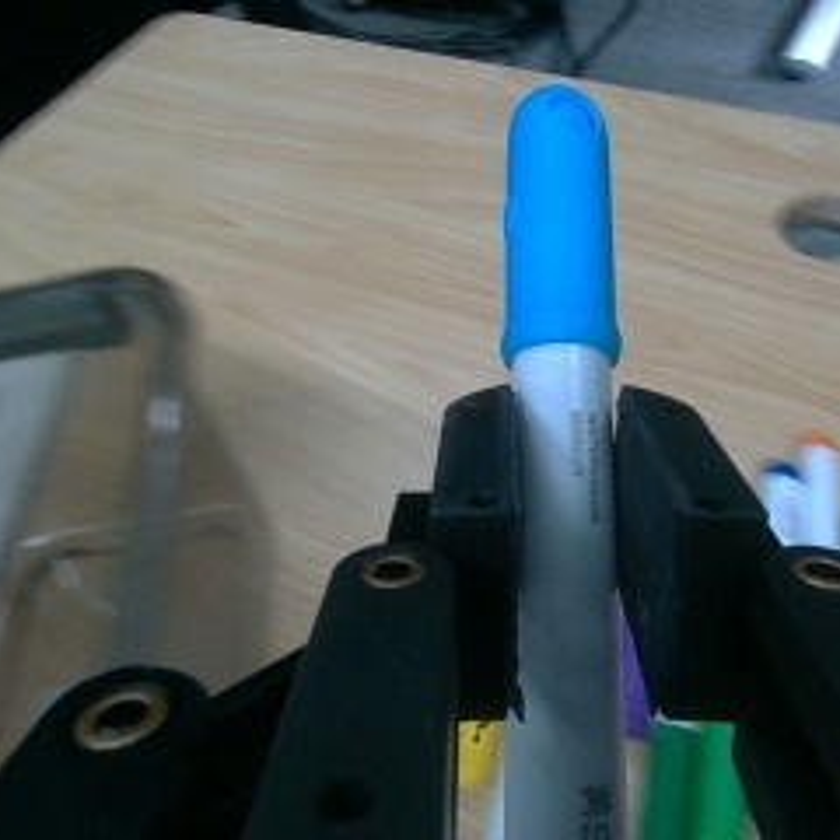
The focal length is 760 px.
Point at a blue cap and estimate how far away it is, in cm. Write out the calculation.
Location: (558, 204)
Edge pixels: (505, 224), (610, 224)
Size in the image = 610 − 505 = 105 px
Physical size ≈ 1.7 cm
Depth = focal length × physical size / size in the image = 760 × 1.7 / 105 = 12.3 cm
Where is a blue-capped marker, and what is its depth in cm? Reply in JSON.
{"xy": [558, 344], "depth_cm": 10.8}
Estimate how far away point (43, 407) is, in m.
0.394
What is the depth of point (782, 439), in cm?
32.9
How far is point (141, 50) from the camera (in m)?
0.602
